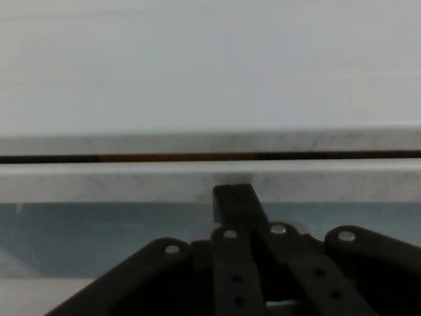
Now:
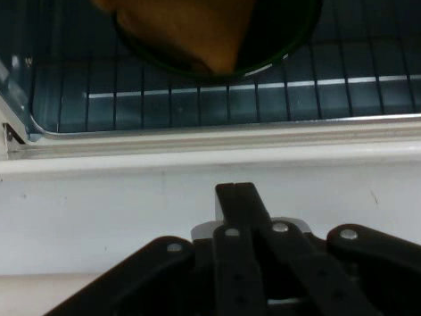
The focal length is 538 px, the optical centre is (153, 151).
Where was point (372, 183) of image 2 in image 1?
out of view
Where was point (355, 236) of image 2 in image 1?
on the gripper
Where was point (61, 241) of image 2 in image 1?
out of view
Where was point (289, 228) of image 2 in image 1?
on the gripper
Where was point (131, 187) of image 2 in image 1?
out of view
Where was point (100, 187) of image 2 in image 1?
out of view
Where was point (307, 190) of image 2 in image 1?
out of view
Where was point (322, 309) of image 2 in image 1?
on the gripper
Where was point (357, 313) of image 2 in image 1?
on the gripper
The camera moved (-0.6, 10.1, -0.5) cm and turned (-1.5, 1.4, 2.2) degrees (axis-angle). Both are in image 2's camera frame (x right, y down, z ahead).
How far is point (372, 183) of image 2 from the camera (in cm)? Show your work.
In image 1: out of view, so can't triangulate
Depth ≈ 44.8 cm
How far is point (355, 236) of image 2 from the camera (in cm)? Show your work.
In image 1: it moves with the camera, so can't triangulate
Depth ≈ 14.4 cm
